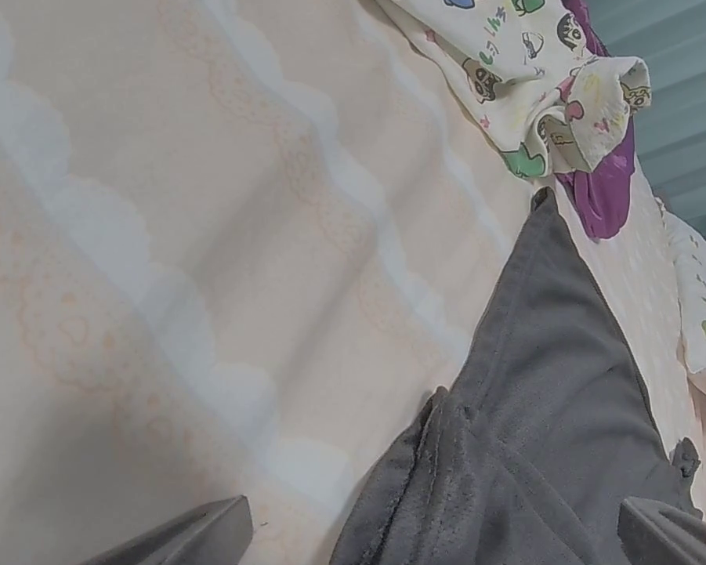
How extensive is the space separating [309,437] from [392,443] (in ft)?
0.101

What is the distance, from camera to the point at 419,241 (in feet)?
0.523

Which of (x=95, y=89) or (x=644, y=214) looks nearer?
(x=95, y=89)

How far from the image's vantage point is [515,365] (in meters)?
0.177

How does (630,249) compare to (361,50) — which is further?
(630,249)

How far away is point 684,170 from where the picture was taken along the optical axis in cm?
121.6

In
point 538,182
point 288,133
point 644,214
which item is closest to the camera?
point 288,133

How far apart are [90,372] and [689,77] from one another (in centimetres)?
169.8

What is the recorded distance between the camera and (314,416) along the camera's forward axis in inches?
4.23

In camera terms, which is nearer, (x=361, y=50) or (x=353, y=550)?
(x=353, y=550)

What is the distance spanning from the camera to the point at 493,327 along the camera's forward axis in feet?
0.576

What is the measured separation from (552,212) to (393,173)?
0.470 ft

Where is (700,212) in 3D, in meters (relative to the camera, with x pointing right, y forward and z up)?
(1.377, 1.265, 0.312)

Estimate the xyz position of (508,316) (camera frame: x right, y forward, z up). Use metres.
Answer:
(0.075, 0.186, -0.016)

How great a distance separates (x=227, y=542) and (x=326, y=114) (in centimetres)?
13.4

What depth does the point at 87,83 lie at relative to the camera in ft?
0.292

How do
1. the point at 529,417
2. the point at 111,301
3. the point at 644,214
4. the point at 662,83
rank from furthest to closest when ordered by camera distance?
the point at 662,83
the point at 644,214
the point at 529,417
the point at 111,301

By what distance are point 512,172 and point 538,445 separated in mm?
167

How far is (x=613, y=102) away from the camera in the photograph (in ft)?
0.674

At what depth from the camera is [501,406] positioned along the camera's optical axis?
0.527 ft

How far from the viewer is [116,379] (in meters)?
0.079

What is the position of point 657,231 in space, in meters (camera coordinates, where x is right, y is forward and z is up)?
(0.712, 0.793, 0.134)

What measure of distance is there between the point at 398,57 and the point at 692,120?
1.570m
